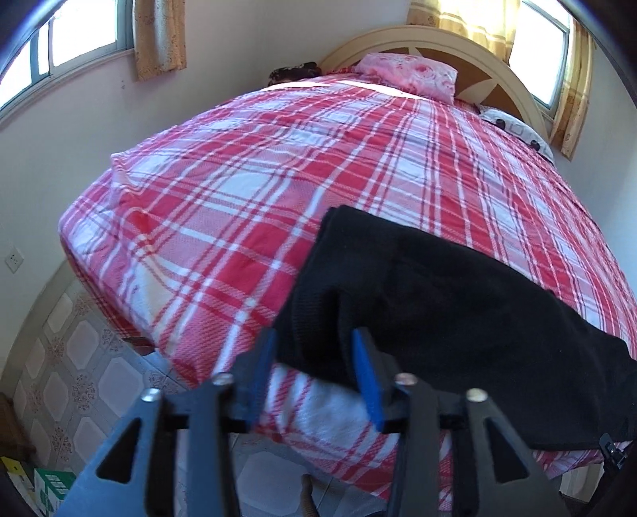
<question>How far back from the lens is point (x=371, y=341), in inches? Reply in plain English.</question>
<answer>Point (x=371, y=341) is at a depth of 4.0 inches.</answer>
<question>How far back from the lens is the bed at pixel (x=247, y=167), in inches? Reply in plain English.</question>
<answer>The bed at pixel (x=247, y=167) is at a depth of 10.4 inches.</answer>
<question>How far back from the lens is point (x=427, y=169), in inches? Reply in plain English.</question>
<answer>Point (x=427, y=169) is at a depth of 12.6 inches.</answer>
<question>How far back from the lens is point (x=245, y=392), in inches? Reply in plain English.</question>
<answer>Point (x=245, y=392) is at a depth of 2.7 inches.</answer>
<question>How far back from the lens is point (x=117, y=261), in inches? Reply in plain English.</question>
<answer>Point (x=117, y=261) is at a depth of 7.0 inches.</answer>
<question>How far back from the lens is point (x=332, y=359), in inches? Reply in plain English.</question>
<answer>Point (x=332, y=359) is at a depth of 5.2 inches.</answer>
